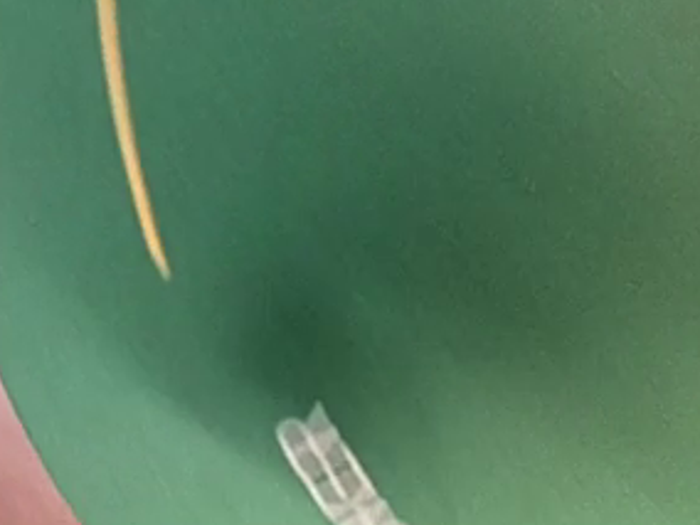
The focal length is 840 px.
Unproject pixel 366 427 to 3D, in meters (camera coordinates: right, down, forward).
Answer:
(0.003, 0.029, 0.147)

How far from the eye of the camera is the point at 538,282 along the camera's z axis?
14.3cm

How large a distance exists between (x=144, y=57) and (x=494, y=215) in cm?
6.3

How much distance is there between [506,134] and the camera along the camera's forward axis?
0.446 ft

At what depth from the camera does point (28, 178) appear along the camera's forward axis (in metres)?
0.133

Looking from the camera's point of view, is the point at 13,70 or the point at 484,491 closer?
the point at 13,70

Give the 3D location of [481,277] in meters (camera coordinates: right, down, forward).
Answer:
(0.022, 0.003, 0.142)

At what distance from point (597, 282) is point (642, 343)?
16mm

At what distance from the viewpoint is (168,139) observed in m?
0.133

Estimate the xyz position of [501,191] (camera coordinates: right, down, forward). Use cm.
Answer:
(2.5, -1.2, 13.8)

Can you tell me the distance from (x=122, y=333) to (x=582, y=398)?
0.273 feet

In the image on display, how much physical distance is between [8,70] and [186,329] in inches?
2.10

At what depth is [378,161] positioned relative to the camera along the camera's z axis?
0.445 ft

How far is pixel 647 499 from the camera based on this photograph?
6.14 inches

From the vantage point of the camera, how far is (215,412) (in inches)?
5.71

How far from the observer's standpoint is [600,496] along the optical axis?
15.5 cm

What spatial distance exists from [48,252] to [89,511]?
51mm

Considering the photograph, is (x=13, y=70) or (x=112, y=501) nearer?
(x=13, y=70)

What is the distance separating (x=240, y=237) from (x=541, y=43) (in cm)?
5.9

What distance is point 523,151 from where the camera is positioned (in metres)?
0.137
